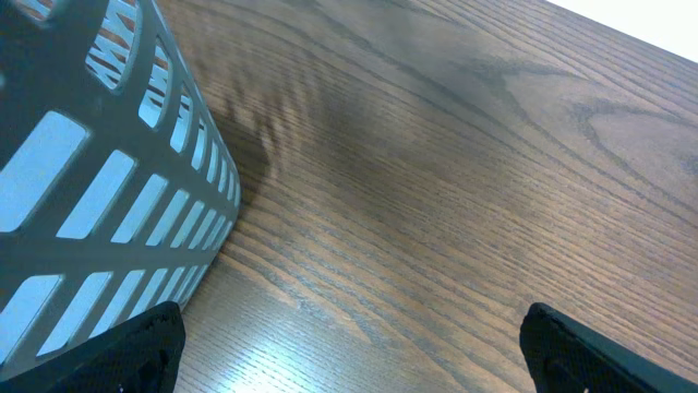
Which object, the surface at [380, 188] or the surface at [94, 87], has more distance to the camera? The surface at [380, 188]
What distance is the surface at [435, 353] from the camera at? 10.5 in
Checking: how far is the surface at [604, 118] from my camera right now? 12.3 in
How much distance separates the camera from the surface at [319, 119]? 12.0 in
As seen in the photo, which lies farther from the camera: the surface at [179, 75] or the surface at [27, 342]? The surface at [179, 75]
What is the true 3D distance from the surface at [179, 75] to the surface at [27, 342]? 3.4 in
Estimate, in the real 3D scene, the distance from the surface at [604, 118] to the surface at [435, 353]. 9.9 in
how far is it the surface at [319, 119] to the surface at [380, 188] 3.1 in
